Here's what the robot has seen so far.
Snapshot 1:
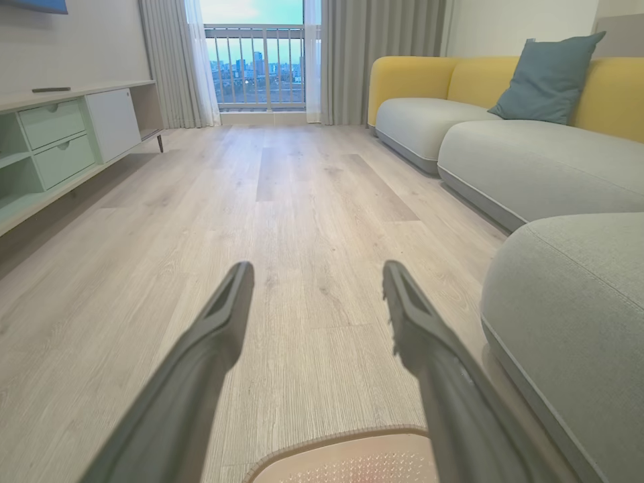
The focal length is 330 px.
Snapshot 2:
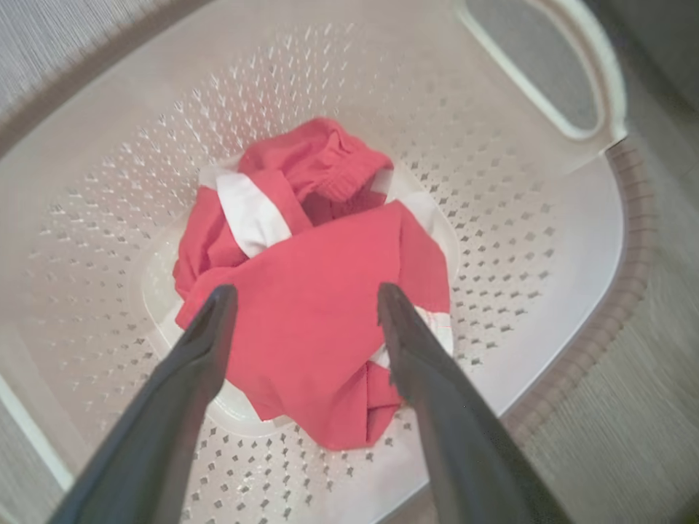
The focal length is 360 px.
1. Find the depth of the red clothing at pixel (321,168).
0.20m
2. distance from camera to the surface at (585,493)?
0.30m
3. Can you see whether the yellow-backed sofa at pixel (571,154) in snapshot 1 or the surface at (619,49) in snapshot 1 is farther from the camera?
The surface at (619,49) in snapshot 1
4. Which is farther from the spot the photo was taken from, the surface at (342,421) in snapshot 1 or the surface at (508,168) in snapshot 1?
The surface at (508,168) in snapshot 1
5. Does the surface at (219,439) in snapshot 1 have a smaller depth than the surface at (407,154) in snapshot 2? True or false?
False
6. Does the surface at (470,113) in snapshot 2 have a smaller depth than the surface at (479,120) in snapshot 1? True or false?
True
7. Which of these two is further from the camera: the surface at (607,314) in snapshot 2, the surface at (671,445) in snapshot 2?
The surface at (671,445) in snapshot 2
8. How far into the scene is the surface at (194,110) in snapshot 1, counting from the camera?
3.44m
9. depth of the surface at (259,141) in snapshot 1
2.85m
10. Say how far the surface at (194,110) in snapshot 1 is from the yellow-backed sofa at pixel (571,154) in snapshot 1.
3.41m
